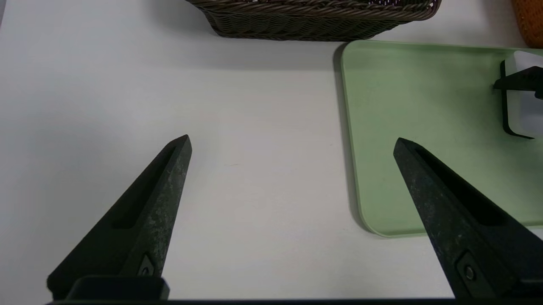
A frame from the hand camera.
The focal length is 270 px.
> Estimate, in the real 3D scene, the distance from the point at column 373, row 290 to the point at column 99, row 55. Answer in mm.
436mm or so.
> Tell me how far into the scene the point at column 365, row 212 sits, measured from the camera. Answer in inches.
About 13.0in.
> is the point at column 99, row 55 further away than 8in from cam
Yes
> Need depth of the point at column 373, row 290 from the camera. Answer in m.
I'd say 0.310m.
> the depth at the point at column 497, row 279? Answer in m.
It's roughly 0.067m from the lens.
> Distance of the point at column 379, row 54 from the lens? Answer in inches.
Approximately 15.6in.
